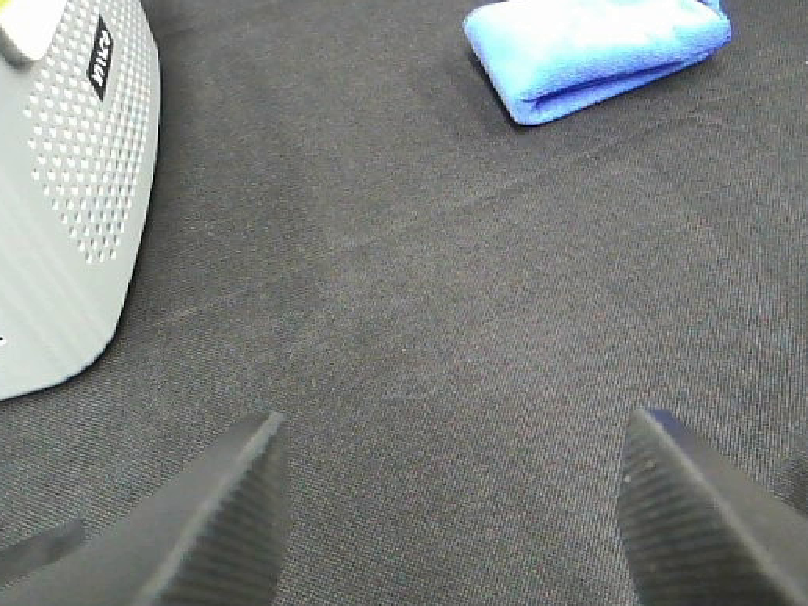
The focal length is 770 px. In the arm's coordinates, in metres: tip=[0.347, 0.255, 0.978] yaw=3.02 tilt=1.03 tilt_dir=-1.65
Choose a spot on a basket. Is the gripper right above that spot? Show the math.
Basket: at (49, 188)
Spot straight below the gripper: below the picture
Offset right in the picture ≈ -0.201 m
Offset up in the picture ≈ 0.210 m
Picture right, in the arm's axes = (cos(yaw), sin(yaw)) = (cos(3.02), sin(3.02)) = (-0.993, 0.121)
Picture up, in the arm's axes = (-sin(yaw), cos(yaw)) = (-0.121, -0.993)
Move = offset right * picture right + offset up * picture up = -0.201 * (-0.993, 0.121) + 0.210 * (-0.121, -0.993) = (0.174, -0.233) m
Goal = tip + move = (0.347, 0.255) + (0.174, -0.233) = (0.521, 0.022) m
Length of the move = sqrt(0.174^2 + (-0.233)^2) = 0.291 m
Lined up (within 0.02 m)? 0.291 >= 0.02, so no
